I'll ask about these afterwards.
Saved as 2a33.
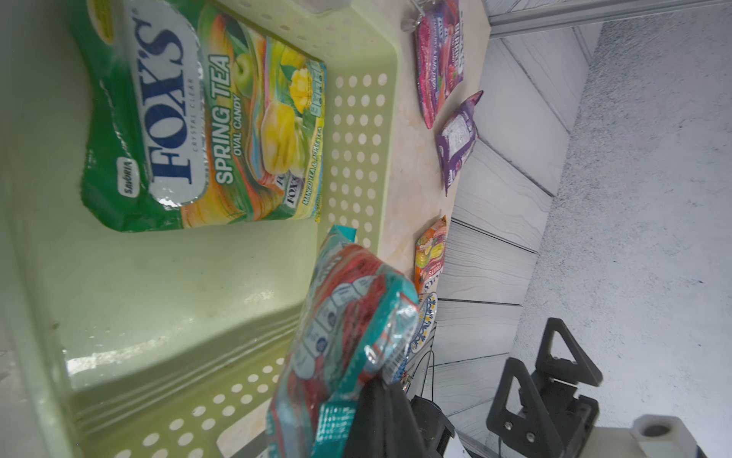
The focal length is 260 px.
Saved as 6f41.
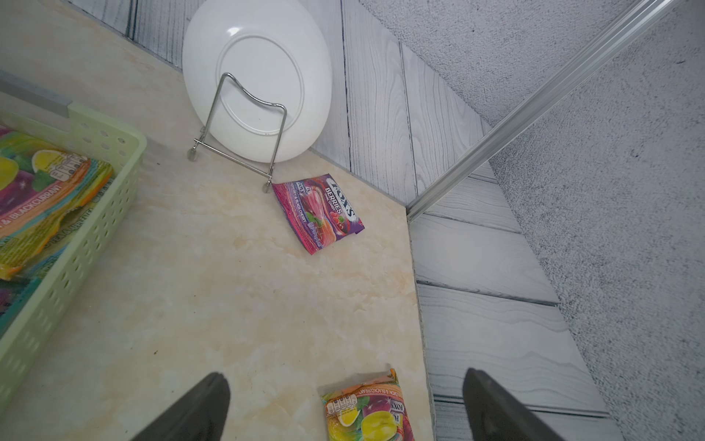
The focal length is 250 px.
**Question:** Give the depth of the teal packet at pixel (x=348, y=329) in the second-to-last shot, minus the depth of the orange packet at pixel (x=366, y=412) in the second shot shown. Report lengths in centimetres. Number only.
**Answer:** -22

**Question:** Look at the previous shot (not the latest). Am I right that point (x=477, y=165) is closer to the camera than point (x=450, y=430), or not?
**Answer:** no

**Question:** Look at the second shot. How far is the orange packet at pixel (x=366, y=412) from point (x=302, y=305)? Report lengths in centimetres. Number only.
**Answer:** 15

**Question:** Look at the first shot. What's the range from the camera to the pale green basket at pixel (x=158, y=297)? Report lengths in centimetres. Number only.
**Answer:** 18

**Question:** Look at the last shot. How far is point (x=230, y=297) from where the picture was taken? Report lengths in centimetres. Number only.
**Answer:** 31

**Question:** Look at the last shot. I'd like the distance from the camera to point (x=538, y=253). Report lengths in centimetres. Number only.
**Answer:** 42

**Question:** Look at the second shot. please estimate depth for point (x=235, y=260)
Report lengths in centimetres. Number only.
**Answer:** 34

